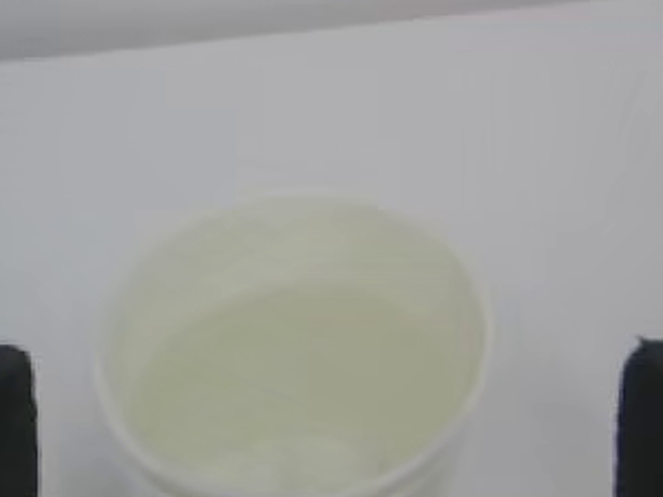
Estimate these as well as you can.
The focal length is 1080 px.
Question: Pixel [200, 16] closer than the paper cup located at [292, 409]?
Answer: No.

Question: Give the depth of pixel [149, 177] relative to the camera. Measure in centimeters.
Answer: Around 35.9 centimeters.

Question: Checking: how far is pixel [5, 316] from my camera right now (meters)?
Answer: Around 0.307 meters.

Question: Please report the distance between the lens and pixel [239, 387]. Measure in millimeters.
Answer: Around 235 millimeters.

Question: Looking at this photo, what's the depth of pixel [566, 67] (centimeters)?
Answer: Around 41.5 centimeters.

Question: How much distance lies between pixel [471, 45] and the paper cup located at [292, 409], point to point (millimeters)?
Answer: Around 228 millimeters.

